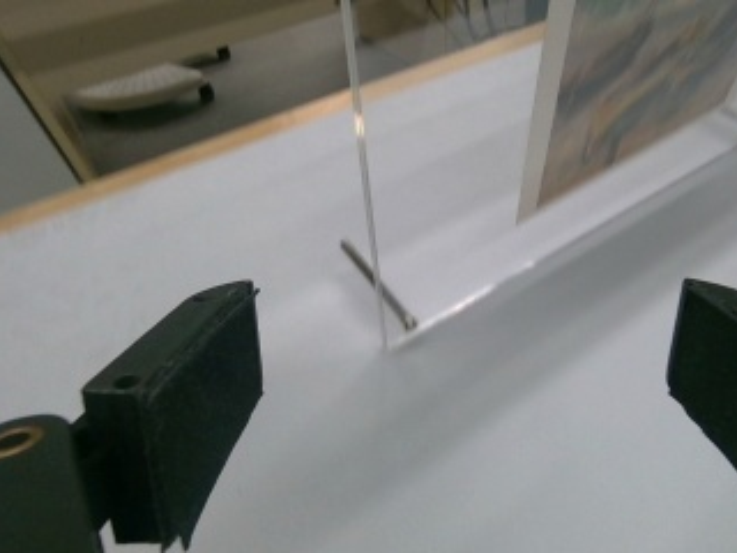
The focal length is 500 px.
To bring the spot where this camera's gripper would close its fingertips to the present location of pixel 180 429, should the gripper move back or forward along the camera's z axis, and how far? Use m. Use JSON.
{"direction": "back", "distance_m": 0.041}

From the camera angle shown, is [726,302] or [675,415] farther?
[675,415]

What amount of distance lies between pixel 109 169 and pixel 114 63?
411mm

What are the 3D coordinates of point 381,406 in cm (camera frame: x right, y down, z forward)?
(0.7, 6.2, 23.9)

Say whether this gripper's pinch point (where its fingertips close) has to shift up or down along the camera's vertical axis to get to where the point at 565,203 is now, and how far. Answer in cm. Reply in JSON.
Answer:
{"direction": "up", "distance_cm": 5.6}

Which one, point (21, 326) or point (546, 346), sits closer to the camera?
point (546, 346)

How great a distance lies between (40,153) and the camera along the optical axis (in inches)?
49.43

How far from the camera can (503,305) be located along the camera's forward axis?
10.67 inches

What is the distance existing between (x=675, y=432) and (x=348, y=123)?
1.078ft

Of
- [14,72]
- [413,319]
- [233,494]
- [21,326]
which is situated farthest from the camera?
[14,72]

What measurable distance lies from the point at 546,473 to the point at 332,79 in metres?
1.827

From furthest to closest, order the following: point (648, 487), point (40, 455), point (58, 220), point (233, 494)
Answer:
point (58, 220) > point (233, 494) > point (648, 487) > point (40, 455)

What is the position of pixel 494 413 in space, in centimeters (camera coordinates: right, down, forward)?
(5.9, 6.4, 22.8)

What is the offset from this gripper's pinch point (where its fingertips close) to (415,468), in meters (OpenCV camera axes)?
(0.002, 0.076, 0.104)

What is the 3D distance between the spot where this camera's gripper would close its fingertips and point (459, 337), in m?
0.153

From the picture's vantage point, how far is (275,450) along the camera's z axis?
23.1 centimetres

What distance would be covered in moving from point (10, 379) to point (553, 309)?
11.55 inches

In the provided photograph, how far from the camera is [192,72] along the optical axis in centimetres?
176.0

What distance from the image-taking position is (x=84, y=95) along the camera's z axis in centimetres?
170.7

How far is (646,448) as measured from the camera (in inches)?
8.14

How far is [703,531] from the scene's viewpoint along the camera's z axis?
18.2 cm

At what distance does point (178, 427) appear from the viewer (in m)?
0.070

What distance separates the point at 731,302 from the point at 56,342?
32.1cm

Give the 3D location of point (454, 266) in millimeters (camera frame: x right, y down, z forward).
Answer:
(52, -6, 296)

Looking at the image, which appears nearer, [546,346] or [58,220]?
[546,346]

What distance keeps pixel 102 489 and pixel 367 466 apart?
0.551ft

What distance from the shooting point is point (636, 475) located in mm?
200
